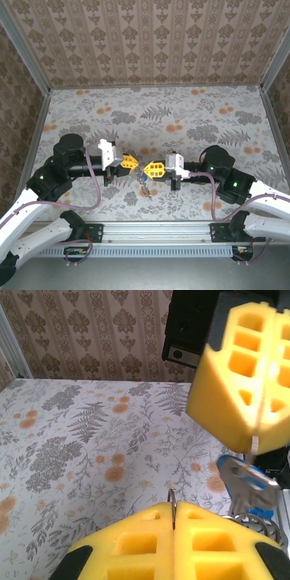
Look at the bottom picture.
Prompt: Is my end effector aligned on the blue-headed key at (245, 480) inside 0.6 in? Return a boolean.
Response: false

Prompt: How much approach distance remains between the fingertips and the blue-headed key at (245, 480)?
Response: 8 mm

